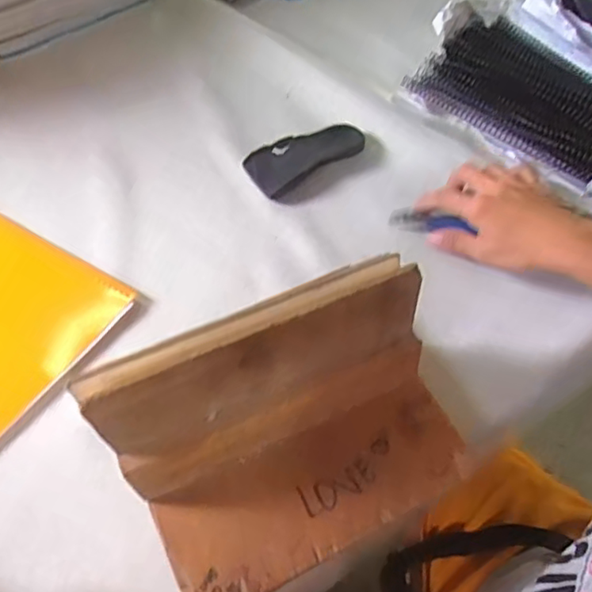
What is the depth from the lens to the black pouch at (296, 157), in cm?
58.8
